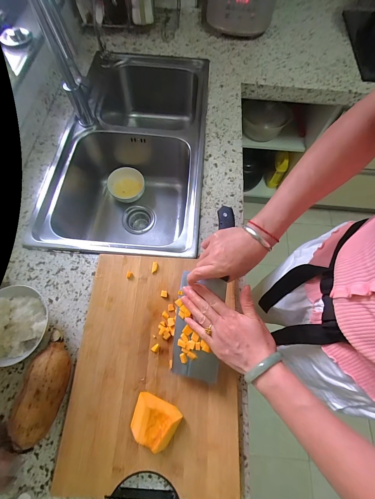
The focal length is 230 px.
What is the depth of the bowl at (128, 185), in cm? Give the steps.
Endpoints: (106, 185), (145, 185)
Actual size ≈ 13.0 cm
Apparent size = 145 - 106 = 39 px
Distance from the camera = focal length * actual size / apparent size = 230 * 13.0 / 39 = 76.7 cm
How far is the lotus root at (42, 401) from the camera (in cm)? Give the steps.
Endpoints: (63, 341), (18, 450)
Actual size ≈ 20.5 cm
Apparent size = sqrt((63 - 18)^2 + (450 - 341)^2) = 118 px
Distance from the camera = focal length * actual size / apparent size = 230 * 20.5 / 118 = 40.0 cm
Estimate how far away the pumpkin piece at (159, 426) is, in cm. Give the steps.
Endpoints: (163, 399), (139, 444)
Actual size ≈ 8.4 cm
Apparent size = sqrt((163 - 139)^2 + (444 - 399)^2) = 51 px
Distance from the camera = focal length * actual size / apparent size = 230 * 8.4 / 51 = 37.9 cm
